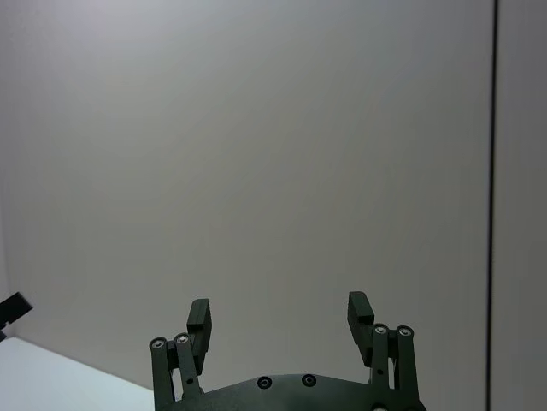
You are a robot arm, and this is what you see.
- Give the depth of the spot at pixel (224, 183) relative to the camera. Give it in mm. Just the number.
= 465
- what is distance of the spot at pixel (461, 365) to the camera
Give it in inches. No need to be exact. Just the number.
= 13
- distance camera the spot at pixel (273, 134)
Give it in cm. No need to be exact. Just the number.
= 42
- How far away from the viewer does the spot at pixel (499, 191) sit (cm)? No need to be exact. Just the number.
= 30
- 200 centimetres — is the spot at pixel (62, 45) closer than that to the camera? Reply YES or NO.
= YES
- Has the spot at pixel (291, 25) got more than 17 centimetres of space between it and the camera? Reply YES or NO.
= YES
